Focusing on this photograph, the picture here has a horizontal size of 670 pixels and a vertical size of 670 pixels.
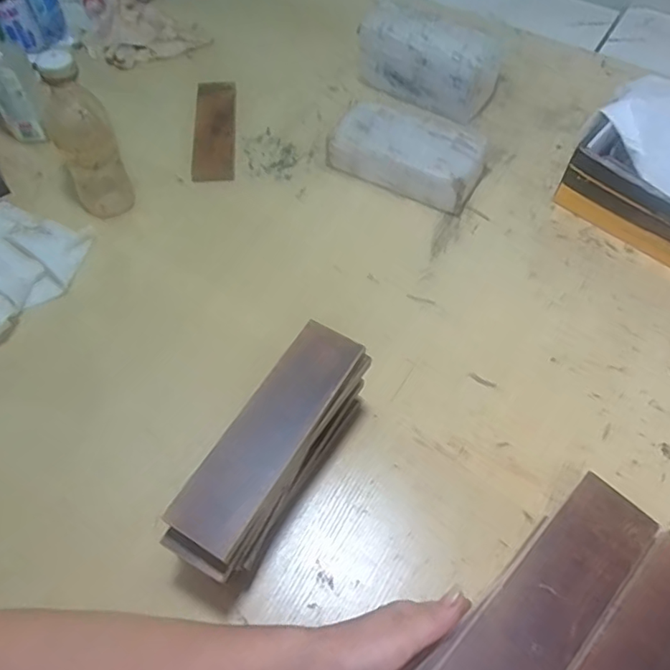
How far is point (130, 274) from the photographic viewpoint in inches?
28.85

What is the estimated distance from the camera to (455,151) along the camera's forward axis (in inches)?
28.97

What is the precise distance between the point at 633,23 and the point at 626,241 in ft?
1.874

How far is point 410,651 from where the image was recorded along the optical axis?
367mm

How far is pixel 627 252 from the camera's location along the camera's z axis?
0.726 meters

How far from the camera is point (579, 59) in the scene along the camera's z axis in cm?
95.1

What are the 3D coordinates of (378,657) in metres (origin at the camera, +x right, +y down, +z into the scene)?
(0.029, 0.216, 0.364)

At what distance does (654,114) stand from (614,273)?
0.702 feet

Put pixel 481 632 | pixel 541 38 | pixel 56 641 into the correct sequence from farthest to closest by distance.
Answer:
pixel 541 38 → pixel 481 632 → pixel 56 641

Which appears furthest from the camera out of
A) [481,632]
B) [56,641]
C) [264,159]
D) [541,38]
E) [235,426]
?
[541,38]

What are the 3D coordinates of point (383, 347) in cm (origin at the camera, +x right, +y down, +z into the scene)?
(5.7, 1.5, 63.5)

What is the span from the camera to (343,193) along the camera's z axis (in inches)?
30.60

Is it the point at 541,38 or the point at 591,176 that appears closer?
the point at 591,176

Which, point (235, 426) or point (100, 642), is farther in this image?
point (235, 426)

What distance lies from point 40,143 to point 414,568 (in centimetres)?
77.4

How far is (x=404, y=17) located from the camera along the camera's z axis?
2.722 feet

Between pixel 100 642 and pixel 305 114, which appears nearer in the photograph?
pixel 100 642

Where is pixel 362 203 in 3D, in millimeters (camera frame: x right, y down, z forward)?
(39, -186, 770)

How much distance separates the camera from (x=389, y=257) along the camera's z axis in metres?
0.721

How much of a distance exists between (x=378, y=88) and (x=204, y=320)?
0.487m

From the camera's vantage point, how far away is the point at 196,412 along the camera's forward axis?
716 mm

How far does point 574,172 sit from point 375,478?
0.479m

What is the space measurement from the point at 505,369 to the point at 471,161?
0.292 metres
